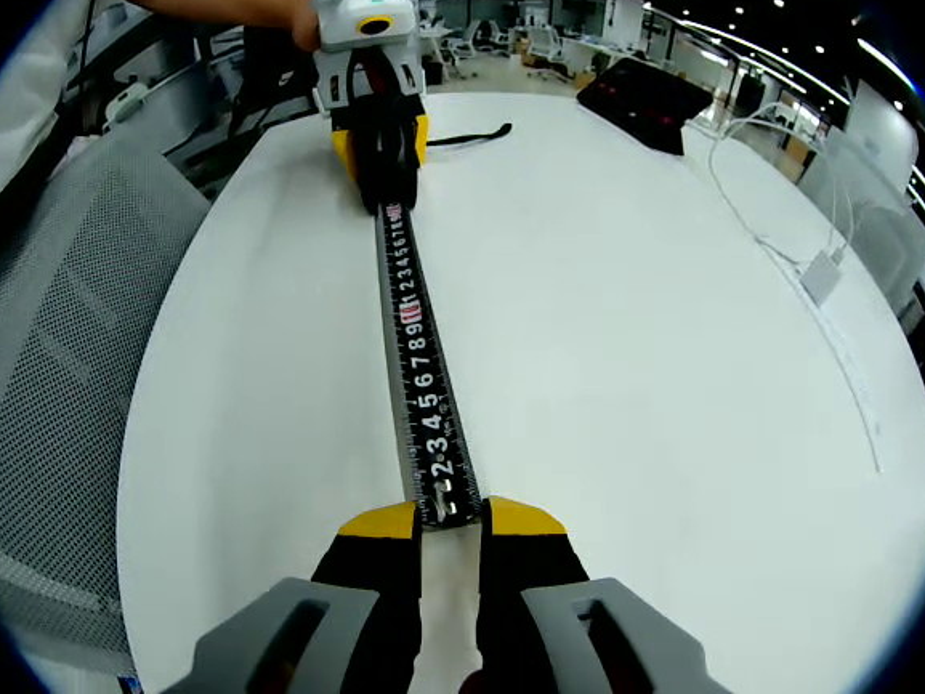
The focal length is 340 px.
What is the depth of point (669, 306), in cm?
19.1
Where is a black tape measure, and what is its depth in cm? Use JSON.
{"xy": [433, 444], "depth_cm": 12.9}
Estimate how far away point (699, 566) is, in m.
0.10
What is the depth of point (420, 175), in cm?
28.2
